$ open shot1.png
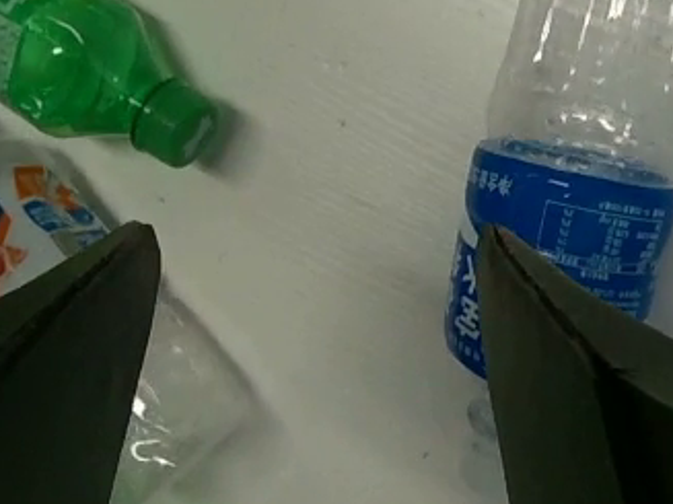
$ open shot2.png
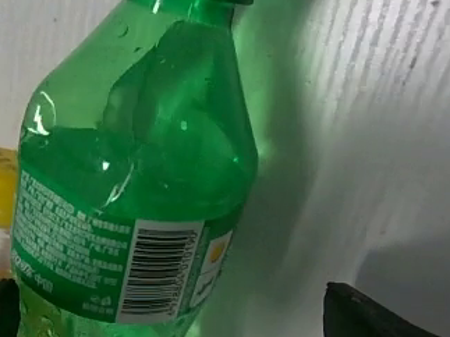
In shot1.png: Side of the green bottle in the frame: left.
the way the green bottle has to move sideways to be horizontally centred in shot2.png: right.
